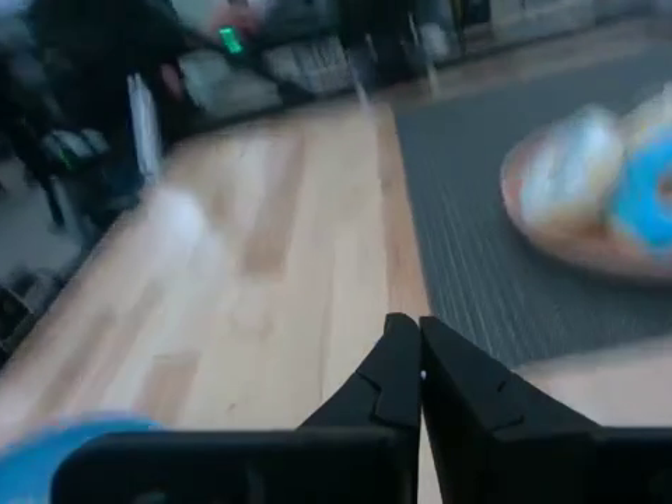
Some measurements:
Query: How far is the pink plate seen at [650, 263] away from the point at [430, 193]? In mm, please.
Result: 199
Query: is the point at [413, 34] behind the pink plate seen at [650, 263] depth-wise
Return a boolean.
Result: true
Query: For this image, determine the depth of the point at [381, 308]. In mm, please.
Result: 309
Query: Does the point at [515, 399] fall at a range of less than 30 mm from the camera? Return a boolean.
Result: false
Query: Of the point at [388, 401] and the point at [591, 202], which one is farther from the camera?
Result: point at [591, 202]
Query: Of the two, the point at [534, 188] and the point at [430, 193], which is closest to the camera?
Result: point at [534, 188]
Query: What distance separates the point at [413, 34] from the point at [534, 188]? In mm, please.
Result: 467
